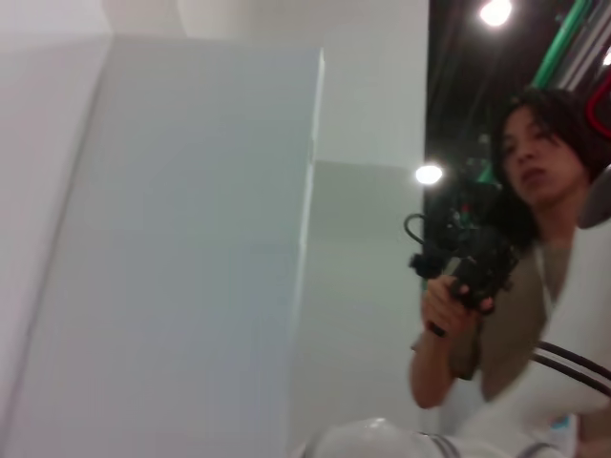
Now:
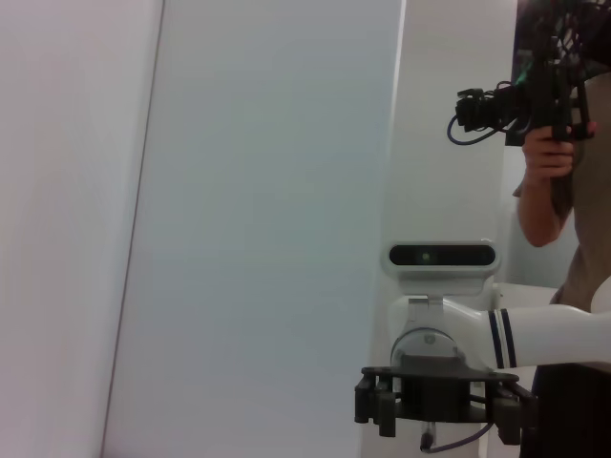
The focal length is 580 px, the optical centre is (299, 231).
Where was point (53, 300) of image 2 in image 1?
out of view
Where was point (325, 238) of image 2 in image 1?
[226, 395]
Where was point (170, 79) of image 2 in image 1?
[77, 227]
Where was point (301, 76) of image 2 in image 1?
[211, 229]
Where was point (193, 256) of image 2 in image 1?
[76, 416]
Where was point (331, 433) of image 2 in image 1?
out of view
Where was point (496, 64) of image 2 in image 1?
[408, 239]
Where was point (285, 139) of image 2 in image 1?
[191, 289]
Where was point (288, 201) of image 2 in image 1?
[189, 354]
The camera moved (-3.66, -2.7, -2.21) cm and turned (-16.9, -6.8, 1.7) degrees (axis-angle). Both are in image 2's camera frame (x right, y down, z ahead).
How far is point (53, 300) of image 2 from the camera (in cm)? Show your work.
In image 1: out of view, so can't triangulate
Depth ~ 72.6 cm
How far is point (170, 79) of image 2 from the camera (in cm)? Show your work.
In image 1: (77, 227)
Lens distortion: small
Without the rotation = (77, 227) rotated by (16.9, 6.8, -1.7) degrees = (143, 60)
Disparity in x = 143 - 170 = -27 px
Pixels from centre = 143 - 299 = -156 px
Depth = (focal length * move right - pixels from centre * move ahead) / disparity = (580 * (-3.66) - (-156) * (-2.21)) / (-27) = (-2122.8 - 344.76) / (-27) = -2467.56 / (-27) = 91.4 cm
